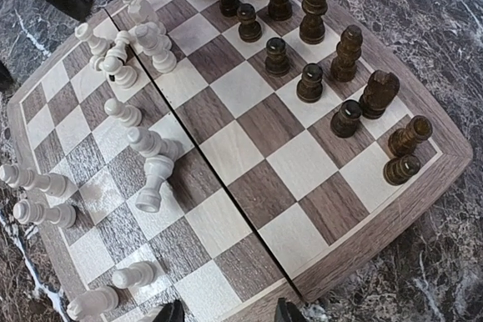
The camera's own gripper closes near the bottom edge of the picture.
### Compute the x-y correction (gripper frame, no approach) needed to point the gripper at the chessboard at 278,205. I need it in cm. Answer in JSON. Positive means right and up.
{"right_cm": 2.7, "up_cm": 0.2}

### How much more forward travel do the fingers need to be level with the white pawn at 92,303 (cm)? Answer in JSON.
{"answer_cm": 3.1}

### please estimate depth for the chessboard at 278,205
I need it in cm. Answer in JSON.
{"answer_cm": 15.6}

